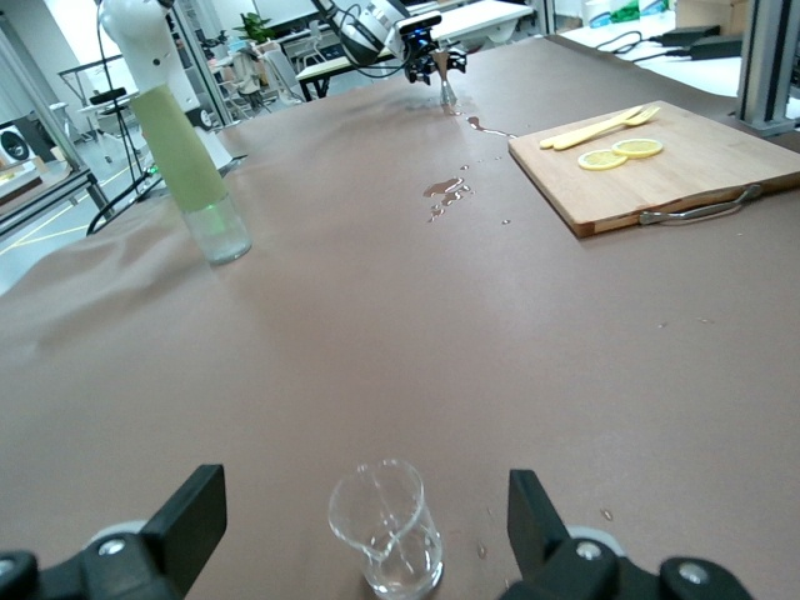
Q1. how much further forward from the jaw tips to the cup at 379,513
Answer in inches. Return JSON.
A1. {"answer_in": 4.7}

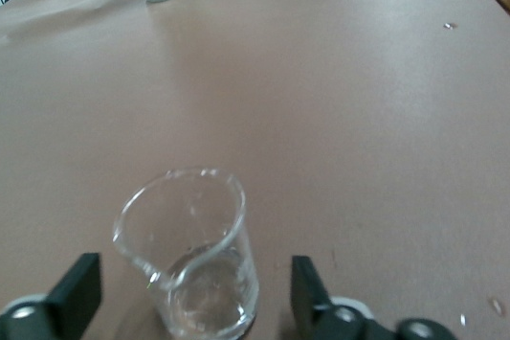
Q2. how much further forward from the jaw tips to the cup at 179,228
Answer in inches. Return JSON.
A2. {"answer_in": 1.5}

